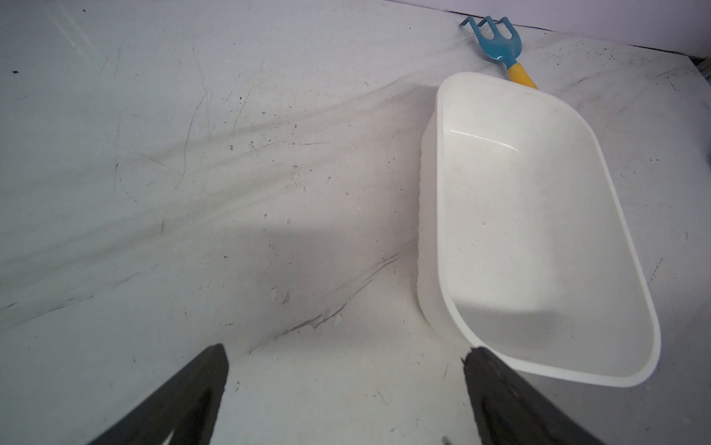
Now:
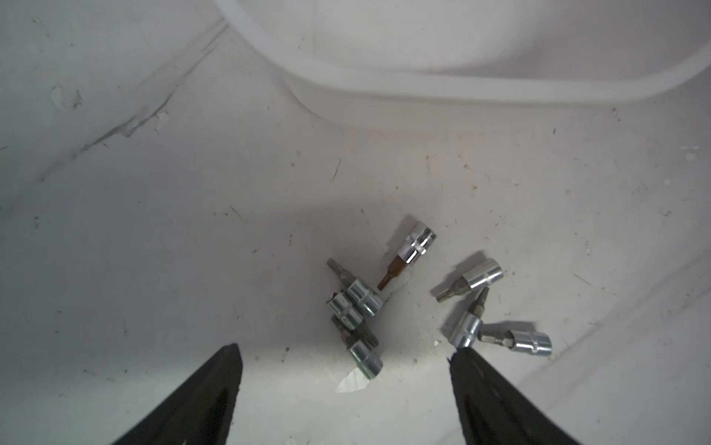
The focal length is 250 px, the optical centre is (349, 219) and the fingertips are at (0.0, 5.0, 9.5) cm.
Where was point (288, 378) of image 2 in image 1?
out of view
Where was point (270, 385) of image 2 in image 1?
out of view
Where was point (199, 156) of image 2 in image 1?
[359, 349]
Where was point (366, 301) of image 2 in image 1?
out of view
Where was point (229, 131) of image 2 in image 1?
[379, 334]
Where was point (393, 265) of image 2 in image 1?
out of view
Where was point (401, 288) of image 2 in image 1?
out of view
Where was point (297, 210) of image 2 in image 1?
[421, 399]
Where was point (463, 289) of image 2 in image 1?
out of view
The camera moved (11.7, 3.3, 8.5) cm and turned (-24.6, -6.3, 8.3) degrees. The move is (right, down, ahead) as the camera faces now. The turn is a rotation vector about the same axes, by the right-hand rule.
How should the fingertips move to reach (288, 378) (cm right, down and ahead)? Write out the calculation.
In image 1: out of view, so can't triangulate
Estimated depth ≈ 13.2 cm
Right of the camera ≈ -3.2 cm
Down from the camera ≈ 7.9 cm
From the fingertips = (right, down, depth) - fingertips = (-3.2, 7.9, 13.2) - (0.0, 5.0, 9.5) = (-3.2, 2.9, 3.7) cm
Between the fingers? no
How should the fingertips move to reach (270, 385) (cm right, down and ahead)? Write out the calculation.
In image 1: out of view, so can't triangulate
Estimated depth ≈ 13.2 cm
Right of the camera ≈ -4.2 cm
Down from the camera ≈ 8.2 cm
From the fingertips = (right, down, depth) - fingertips = (-4.2, 8.2, 13.2) - (0.0, 5.0, 9.5) = (-4.2, 3.2, 3.7) cm
Between the fingers? no
